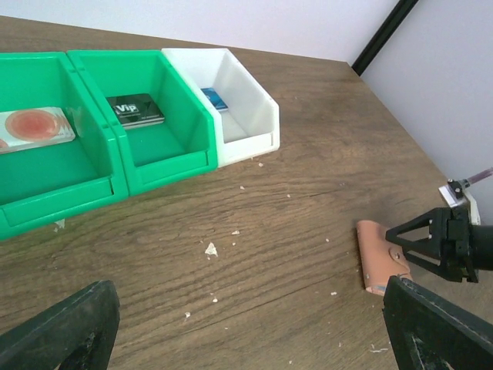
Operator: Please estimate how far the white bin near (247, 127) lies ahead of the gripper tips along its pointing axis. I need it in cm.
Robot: 42.0 centimeters
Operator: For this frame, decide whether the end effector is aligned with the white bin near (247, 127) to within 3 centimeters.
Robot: nope
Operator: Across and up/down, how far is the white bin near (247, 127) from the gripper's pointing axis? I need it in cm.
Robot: 0.4 centimeters left and 4.8 centimeters down
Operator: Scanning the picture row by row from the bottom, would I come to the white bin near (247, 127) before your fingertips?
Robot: nope
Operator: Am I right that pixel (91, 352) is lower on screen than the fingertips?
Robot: yep
